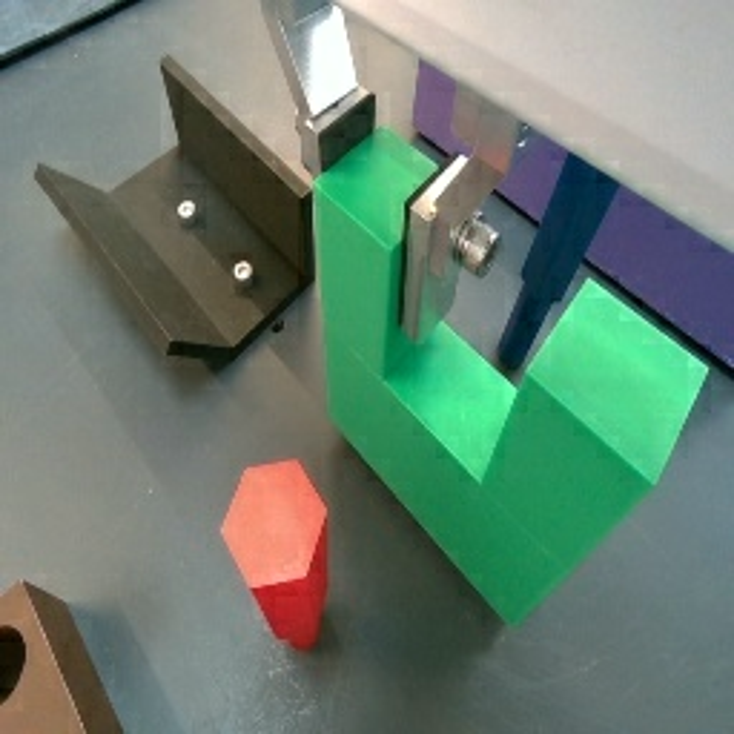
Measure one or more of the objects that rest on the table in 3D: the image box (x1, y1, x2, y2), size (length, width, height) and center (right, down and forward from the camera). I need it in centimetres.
1. red hexagonal block: [221, 459, 327, 648]; [2.1, 1.9, 10.0]; [-2.2, 5.2, 13.7] cm
2. black metal bracket: [34, 57, 313, 358]; [11.8, 8.5, 4.9]; [-9.9, -5.8, 23.2] cm

